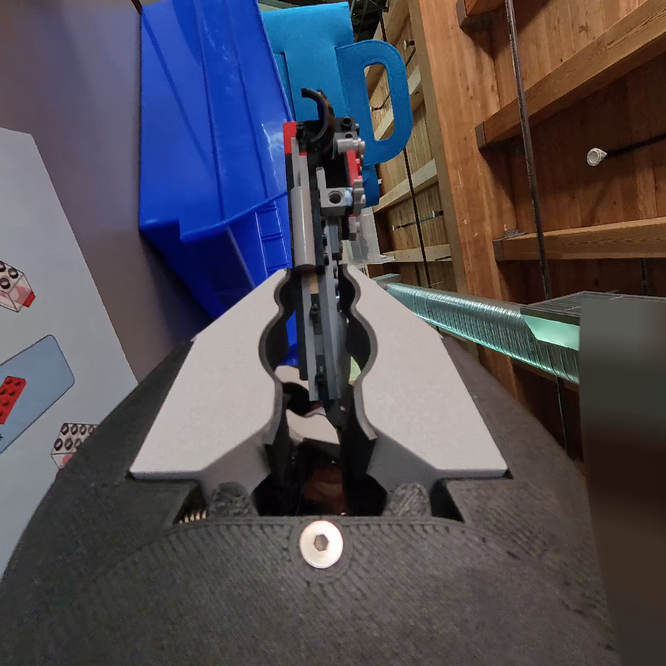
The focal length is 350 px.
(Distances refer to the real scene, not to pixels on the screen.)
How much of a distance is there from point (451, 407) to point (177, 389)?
0.201ft

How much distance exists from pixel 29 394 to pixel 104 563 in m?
0.07

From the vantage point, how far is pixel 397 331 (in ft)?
0.32

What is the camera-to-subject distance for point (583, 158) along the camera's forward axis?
9.412 ft

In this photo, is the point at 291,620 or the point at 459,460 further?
the point at 459,460

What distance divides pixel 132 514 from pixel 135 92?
29.3 centimetres

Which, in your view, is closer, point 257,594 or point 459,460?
point 257,594

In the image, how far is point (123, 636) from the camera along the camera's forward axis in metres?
0.04

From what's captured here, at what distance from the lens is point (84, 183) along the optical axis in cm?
14.7

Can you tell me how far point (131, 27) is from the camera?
257 millimetres

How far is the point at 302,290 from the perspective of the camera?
13.6 cm

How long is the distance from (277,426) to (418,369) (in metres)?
0.04

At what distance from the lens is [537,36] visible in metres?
2.94

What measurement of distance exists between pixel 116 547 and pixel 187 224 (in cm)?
17.0

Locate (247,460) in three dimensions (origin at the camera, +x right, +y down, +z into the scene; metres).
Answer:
(-0.017, 0.024, 0.070)

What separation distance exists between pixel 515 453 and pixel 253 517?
4.9 centimetres

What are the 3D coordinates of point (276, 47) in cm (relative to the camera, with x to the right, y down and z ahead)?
(-8.6, -44.1, 50.6)

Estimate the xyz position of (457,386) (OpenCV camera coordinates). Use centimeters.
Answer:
(2.9, 1.2, 8.3)

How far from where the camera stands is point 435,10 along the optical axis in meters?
3.39

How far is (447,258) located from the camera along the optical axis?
4.79 m
